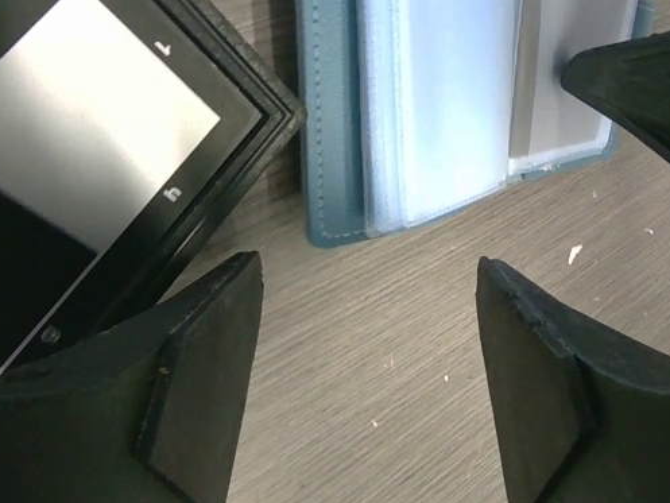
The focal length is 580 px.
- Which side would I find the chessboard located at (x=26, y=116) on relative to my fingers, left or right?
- Left
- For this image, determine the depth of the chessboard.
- Approx. 10.0 centimetres
